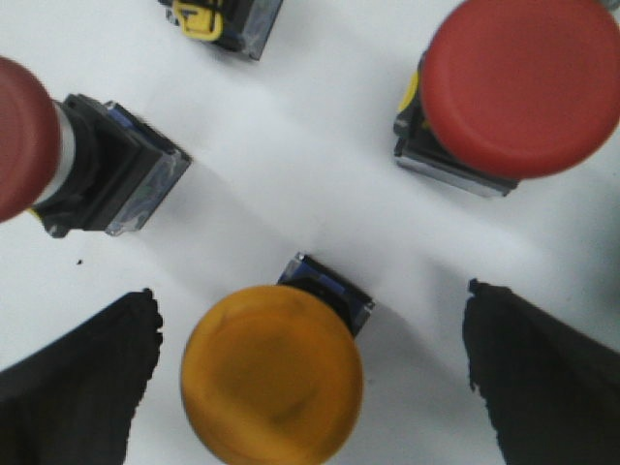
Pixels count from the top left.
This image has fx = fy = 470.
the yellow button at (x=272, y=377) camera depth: 10 cm
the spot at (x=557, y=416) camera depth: 8 cm
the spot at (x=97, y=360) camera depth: 8 cm
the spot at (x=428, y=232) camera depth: 16 cm
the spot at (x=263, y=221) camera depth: 17 cm
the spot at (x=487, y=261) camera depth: 16 cm
